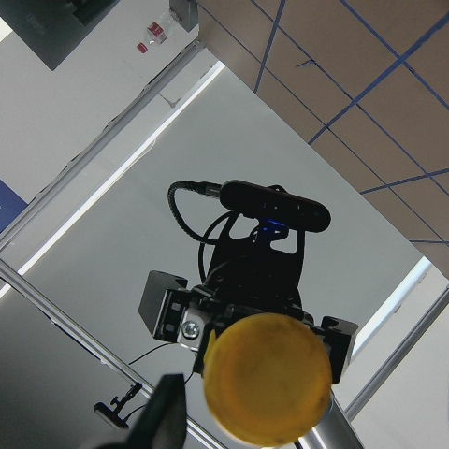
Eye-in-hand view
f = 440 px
- Euclidean distance to the yellow button from fingertips: 0.048 m
